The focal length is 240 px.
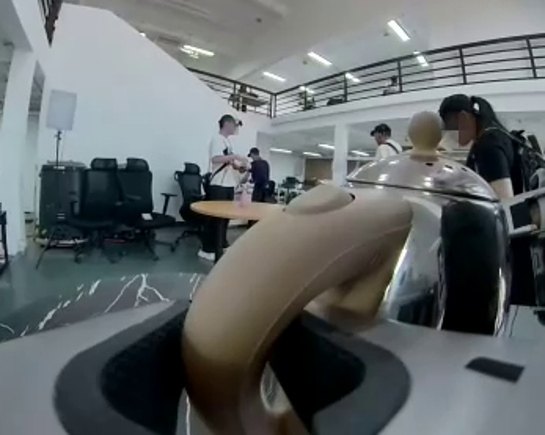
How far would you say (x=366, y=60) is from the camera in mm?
6483

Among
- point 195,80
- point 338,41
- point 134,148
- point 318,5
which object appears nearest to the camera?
point 134,148

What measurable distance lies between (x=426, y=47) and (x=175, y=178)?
7.689 meters

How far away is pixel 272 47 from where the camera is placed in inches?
240.96

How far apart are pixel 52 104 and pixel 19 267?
1.644 meters

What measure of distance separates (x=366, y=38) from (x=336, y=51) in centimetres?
99.2

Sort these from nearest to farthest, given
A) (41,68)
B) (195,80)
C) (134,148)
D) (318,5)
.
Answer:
(41,68)
(134,148)
(195,80)
(318,5)

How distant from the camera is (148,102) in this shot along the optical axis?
3.159 m

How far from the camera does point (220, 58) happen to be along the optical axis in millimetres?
7483

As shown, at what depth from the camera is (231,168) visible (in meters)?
2.729

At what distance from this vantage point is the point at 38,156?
218.9 cm

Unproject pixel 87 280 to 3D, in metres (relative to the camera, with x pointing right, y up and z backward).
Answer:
(-1.587, -0.608, -1.688)

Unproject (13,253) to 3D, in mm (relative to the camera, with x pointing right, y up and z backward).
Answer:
(-2693, -500, -1636)

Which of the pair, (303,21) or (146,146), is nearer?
(146,146)

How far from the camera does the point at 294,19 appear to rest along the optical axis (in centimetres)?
531.2

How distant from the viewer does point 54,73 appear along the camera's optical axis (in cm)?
209.5

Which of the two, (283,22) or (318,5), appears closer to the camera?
(318,5)

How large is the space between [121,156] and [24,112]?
153.4cm

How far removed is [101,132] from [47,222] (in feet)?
5.147

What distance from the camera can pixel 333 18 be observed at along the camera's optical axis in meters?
4.727

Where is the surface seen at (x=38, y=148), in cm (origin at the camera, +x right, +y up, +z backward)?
(-313.8, 86.2, -217.4)

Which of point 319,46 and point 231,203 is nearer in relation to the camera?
point 231,203

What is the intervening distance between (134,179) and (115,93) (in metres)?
1.606
